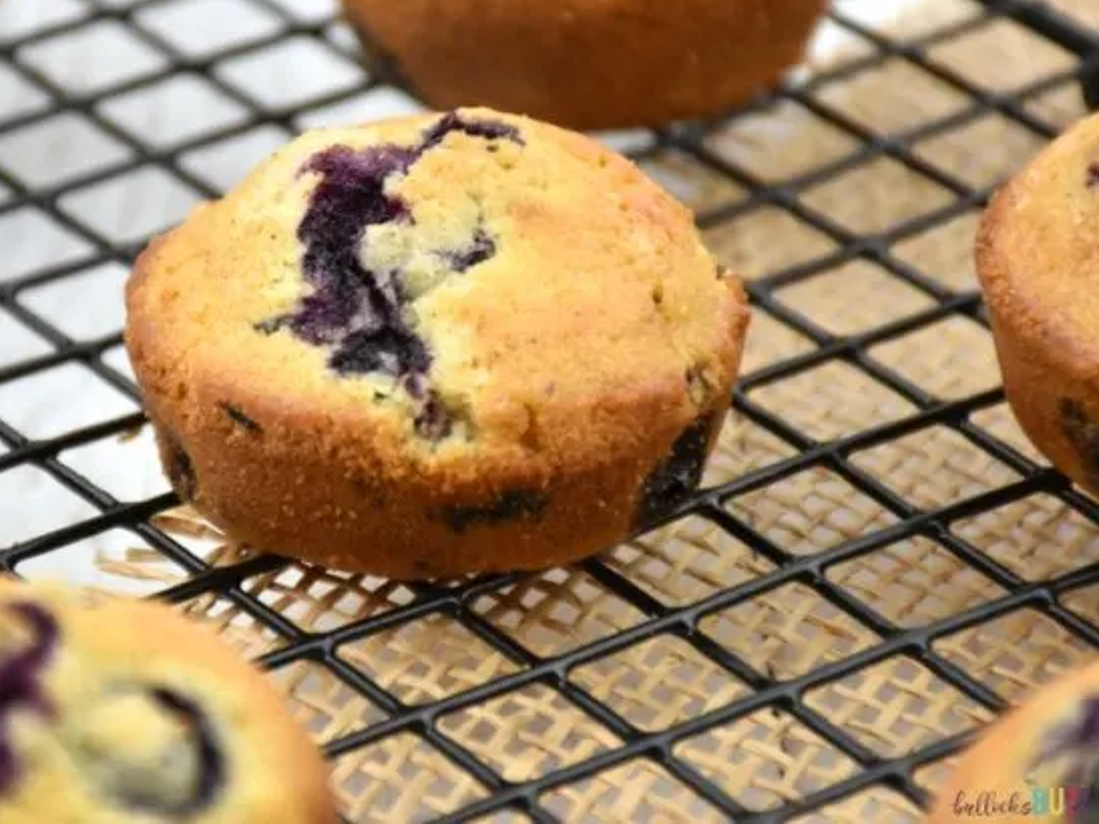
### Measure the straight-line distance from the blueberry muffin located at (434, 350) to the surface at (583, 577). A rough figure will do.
Roughly 0.04m.

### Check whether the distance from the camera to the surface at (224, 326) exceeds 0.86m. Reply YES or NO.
NO

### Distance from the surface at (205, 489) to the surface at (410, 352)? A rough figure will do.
0.03m

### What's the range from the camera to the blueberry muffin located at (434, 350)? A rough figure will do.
Roughly 0.44m.

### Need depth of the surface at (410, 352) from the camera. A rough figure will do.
Roughly 0.44m from the viewpoint.

